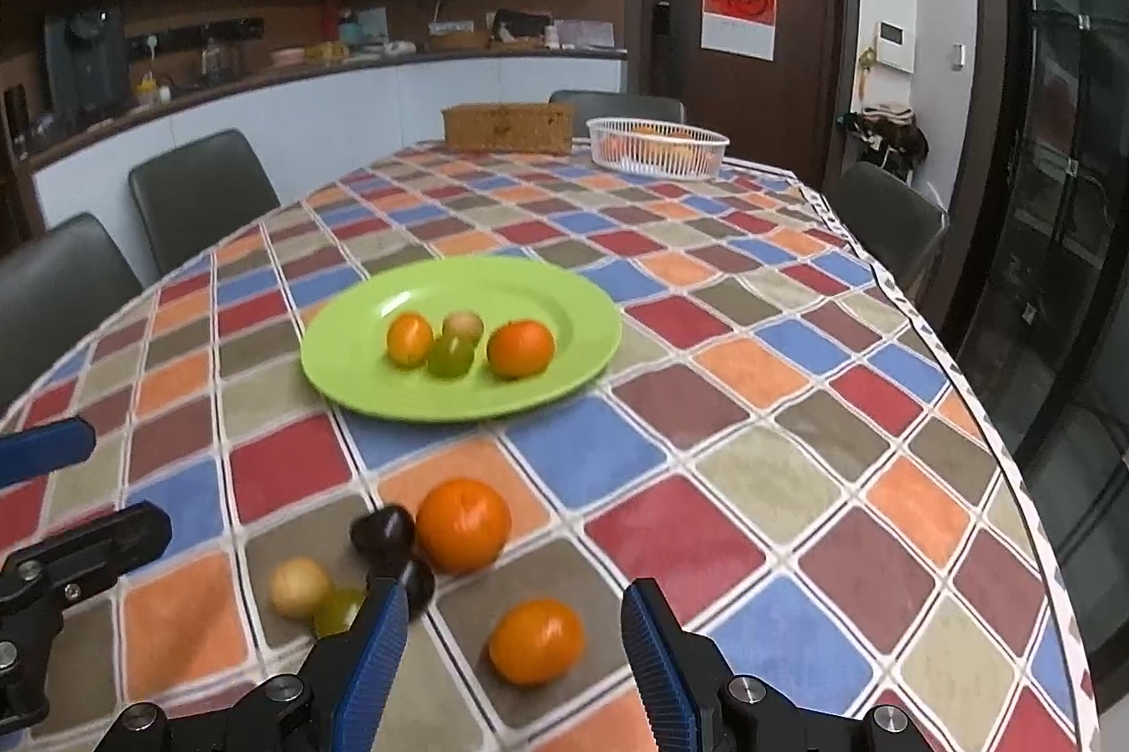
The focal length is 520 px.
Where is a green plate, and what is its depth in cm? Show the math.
Pixel: (574, 309)
Edge pixels: (299, 353), (622, 326)
Apparent size = √((622 − 299)² + (353 − 326)²) = 324 px
Actual size ≈ 21.8 cm
Distance = focal length × actual size / apparent size = 520 × 21.8 / 324 = 35.0 cm
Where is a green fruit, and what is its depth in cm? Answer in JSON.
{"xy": [335, 611], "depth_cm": 18.2}
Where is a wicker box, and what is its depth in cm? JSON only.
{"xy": [507, 123], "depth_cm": 86.6}
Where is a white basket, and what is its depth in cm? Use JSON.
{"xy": [656, 143], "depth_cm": 71.7}
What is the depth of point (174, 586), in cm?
21.1
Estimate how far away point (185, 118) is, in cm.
86.5
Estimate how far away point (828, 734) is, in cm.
6.7
